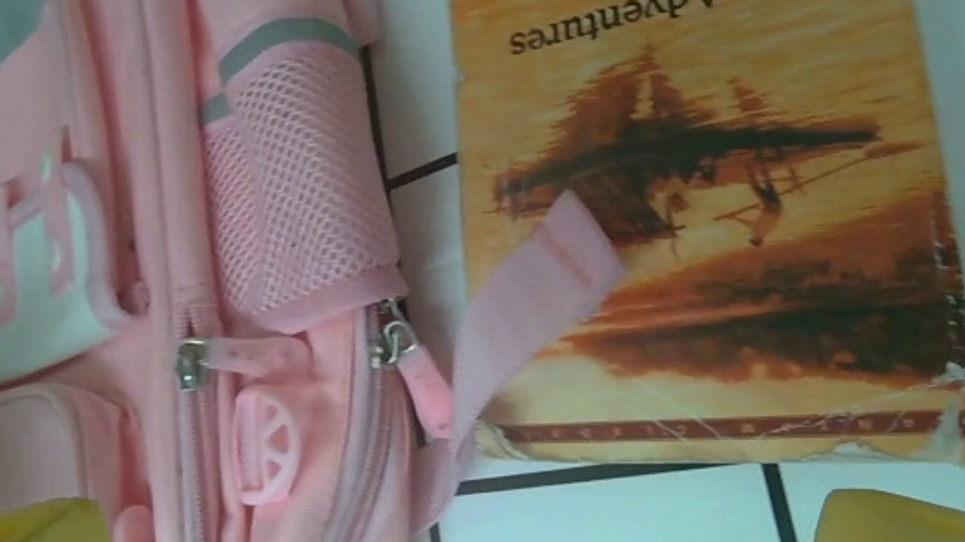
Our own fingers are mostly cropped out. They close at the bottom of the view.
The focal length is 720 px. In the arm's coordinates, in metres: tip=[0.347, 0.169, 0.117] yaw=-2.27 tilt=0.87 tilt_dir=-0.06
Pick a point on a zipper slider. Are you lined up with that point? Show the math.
Zipper slider: at (398, 349)
Going straight down, the gripper lands at: (703, 471)
Error right in the picture: about -0.075 m
Error up in the picture: about 0.033 m
Picture right, in the arm's axes = (cos(yaw), sin(yaw)) = (cos(-2.27), sin(-2.27)) = (-0.644, -0.765)
Picture up, in the arm's axes = (-sin(yaw), cos(yaw)) = (0.765, -0.644)
Move = error right * picture right + error up * picture up = -0.075 * (-0.644, -0.765) + 0.033 * (0.765, -0.644) = (0.074, 0.036) m
Target = tip + move = (0.347, 0.169) + (0.074, 0.036) = (0.421, 0.205) m
Length of the move = sqrt(0.074^2 + 0.036^2) = 0.082 m
Lined up (within 0.02 m)? 0.082 >= 0.02, so no
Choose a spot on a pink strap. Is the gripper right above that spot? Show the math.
Pink strap: at (560, 276)
Going straight down, the gripper lands at: (703, 471)
Error right in the picture: about -0.020 m
Error up in the picture: about 0.047 m
Picture right, in the arm's axes = (cos(yaw), sin(yaw)) = (cos(-2.27), sin(-2.27)) = (-0.644, -0.765)
Picture up, in the arm's axes = (-sin(yaw), cos(yaw)) = (0.765, -0.644)
Move = error right * picture right + error up * picture up = -0.020 * (-0.644, -0.765) + 0.047 * (0.765, -0.644) = (0.049, -0.015) m
Target = tip + move = (0.347, 0.169) + (0.049, -0.015) = (0.396, 0.154) m
Length of the move = sqrt(0.049^2 + (-0.015)^2) = 0.051 m
Lined up (within 0.02 m)? 0.051 >= 0.02, so no
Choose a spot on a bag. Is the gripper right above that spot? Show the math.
Bag: at (135, 287)
Going straight down, the gripper lands at: (703, 471)
Error right in the picture: about -0.166 m
Error up in the picture: about 0.058 m
Picture right, in the arm's axes = (cos(yaw), sin(yaw)) = (cos(-2.27), sin(-2.27)) = (-0.644, -0.765)
Picture up, in the arm's axes = (-sin(yaw), cos(yaw)) = (0.765, -0.644)
Move = error right * picture right + error up * picture up = -0.166 * (-0.644, -0.765) + 0.058 * (0.765, -0.644) = (0.151, 0.090) m
Target = tip + move = (0.347, 0.169) + (0.151, 0.090) = (0.498, 0.259) m
Length of the move = sqrt(0.151^2 + 0.090^2) = 0.176 m
Lined up (within 0.02 m)? 0.176 >= 0.02, so no
